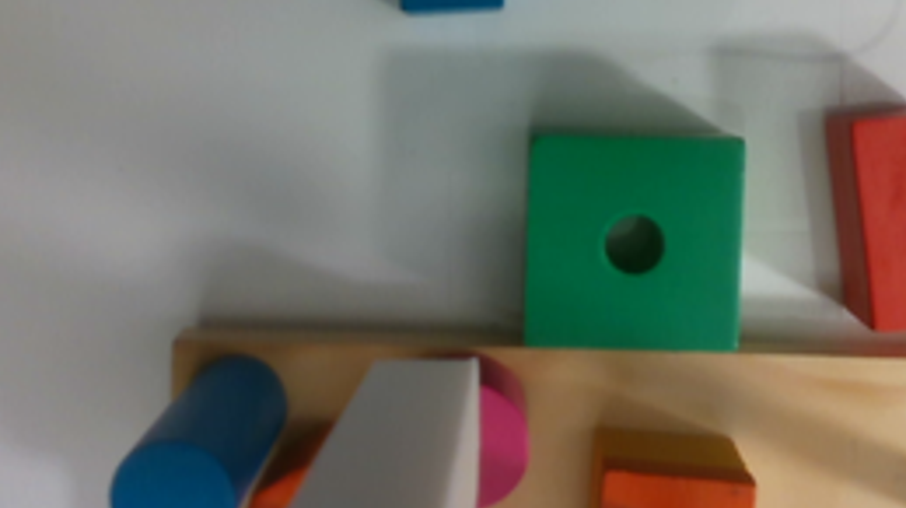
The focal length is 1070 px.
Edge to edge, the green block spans 6 cm.
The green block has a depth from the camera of 30 cm.
